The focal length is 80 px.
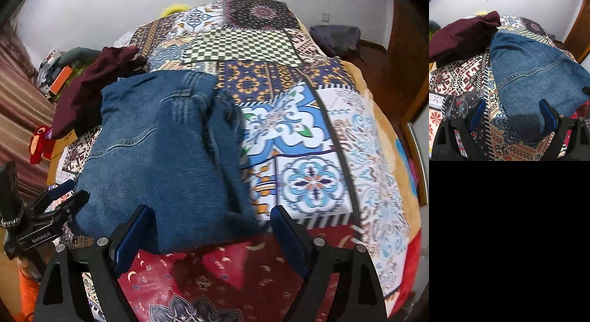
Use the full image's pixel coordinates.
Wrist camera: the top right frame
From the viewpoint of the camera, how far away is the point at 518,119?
0.112m

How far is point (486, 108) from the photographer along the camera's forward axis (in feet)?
0.505

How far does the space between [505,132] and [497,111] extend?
1.93 inches

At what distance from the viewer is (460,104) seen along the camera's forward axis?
0.514 ft

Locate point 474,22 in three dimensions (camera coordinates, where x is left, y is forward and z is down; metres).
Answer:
(0.095, 0.143, -0.154)

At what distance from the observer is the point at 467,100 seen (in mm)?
164

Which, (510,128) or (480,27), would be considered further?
(480,27)

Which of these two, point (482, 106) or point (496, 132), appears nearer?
point (482, 106)

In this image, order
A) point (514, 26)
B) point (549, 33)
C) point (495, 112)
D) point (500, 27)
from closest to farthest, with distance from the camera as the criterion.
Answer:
point (495, 112)
point (500, 27)
point (514, 26)
point (549, 33)

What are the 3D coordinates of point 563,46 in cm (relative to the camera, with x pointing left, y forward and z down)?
(-153.0, 162.4, -98.6)

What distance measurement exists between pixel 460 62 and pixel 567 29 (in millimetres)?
2364

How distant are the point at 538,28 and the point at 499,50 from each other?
24.01 inches

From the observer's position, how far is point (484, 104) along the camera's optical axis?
103 mm

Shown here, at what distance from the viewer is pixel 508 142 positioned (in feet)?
0.356

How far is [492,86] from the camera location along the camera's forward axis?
18.7 cm

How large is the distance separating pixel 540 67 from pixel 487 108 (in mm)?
149

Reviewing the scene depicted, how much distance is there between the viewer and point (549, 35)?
1224 millimetres
